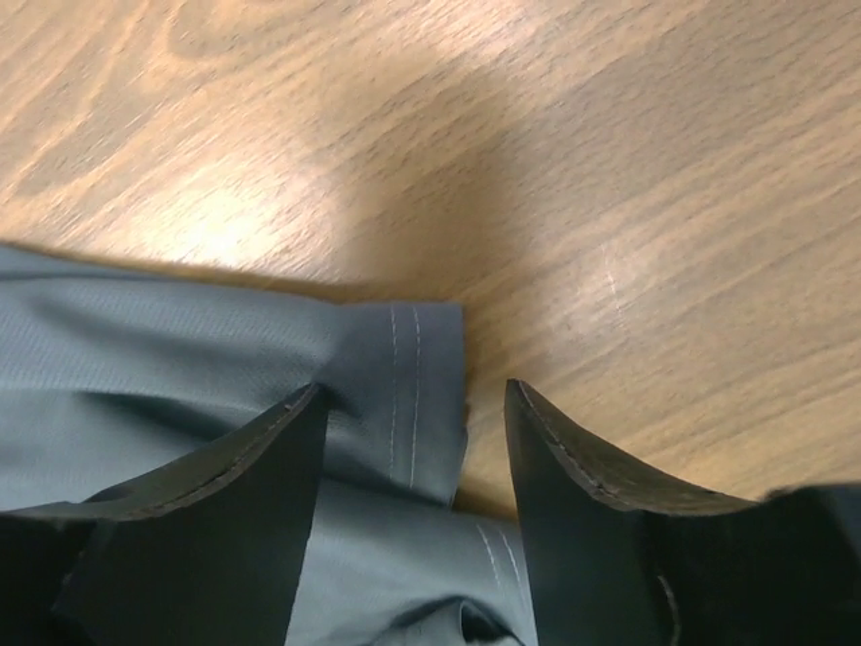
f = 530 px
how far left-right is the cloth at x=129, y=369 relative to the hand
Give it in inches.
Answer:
3.1 inches to the left
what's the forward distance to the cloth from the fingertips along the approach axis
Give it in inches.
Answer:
0.2 inches
